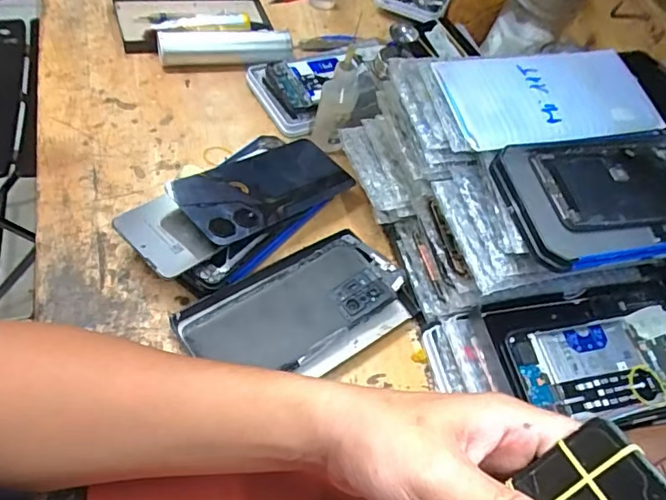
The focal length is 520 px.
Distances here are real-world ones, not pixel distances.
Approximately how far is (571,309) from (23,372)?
0.39 metres

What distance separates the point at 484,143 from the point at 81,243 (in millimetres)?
314

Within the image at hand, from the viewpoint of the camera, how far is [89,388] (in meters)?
0.27

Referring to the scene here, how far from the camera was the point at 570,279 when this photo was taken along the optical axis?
416 millimetres

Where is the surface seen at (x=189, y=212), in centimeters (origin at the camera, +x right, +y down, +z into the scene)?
(-11.0, -2.8, 39.2)

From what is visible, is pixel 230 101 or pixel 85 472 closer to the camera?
pixel 85 472

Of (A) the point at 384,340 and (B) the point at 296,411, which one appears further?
(A) the point at 384,340

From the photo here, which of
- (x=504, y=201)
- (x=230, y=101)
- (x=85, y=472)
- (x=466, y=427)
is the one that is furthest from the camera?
(x=230, y=101)

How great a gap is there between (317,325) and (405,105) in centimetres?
17.9

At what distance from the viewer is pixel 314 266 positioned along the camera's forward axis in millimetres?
436

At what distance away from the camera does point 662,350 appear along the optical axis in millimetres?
397

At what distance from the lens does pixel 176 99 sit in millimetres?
514

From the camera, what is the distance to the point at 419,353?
1.381 feet

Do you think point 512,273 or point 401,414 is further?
point 512,273

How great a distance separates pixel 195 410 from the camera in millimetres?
269

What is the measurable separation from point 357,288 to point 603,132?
215 millimetres

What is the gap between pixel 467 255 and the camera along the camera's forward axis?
0.36 meters

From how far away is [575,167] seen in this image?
377mm

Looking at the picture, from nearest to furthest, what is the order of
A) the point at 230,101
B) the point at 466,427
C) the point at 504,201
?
the point at 466,427
the point at 504,201
the point at 230,101

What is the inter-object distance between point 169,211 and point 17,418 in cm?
19.8

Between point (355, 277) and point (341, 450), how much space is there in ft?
0.65

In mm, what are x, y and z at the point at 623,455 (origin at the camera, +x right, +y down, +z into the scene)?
(122, 87, 219)

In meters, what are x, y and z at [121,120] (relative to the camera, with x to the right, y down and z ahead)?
(-0.201, -0.122, 0.486)
